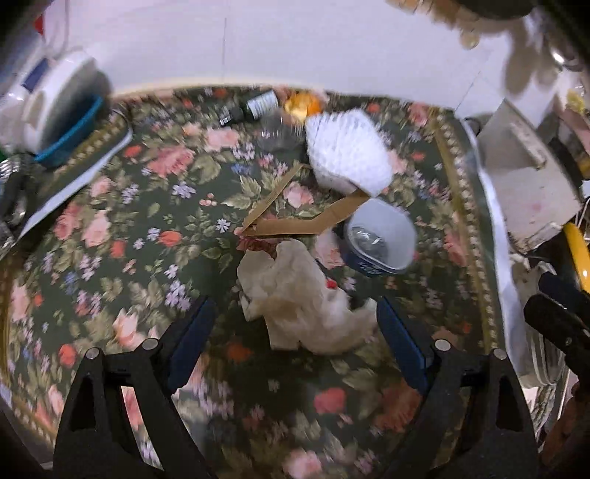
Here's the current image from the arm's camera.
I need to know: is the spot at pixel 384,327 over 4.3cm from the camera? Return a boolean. True
